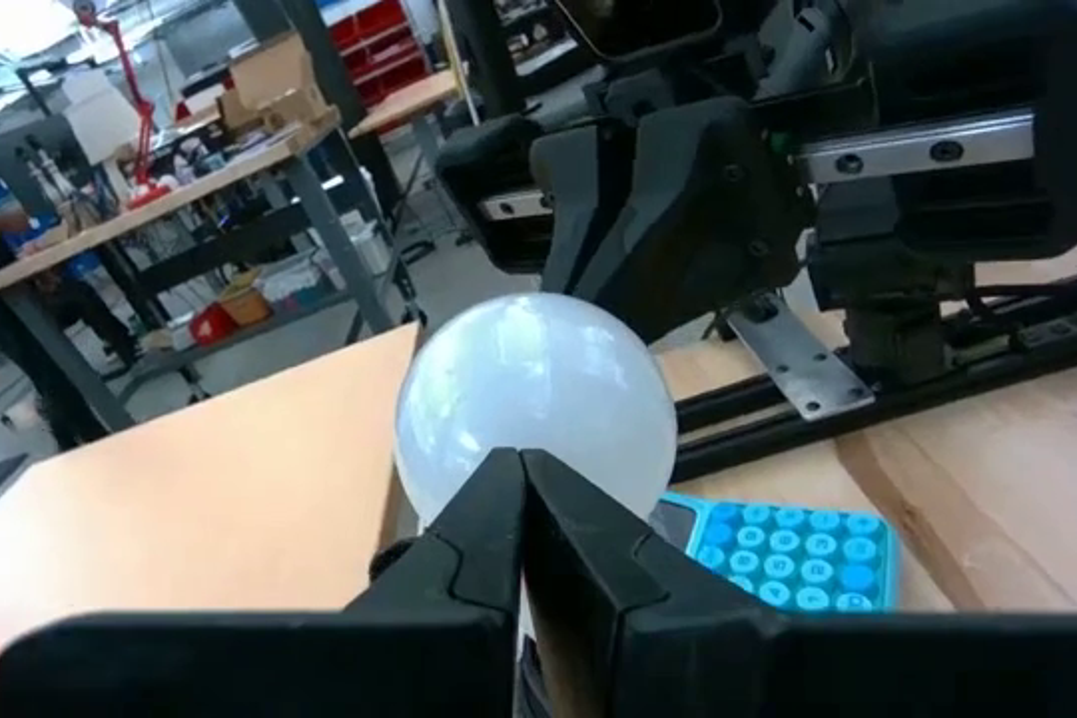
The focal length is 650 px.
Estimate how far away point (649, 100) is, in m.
0.203
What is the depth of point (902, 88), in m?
0.150
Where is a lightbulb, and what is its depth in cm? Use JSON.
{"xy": [533, 375], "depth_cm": 12.2}
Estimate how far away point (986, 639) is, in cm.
3.5
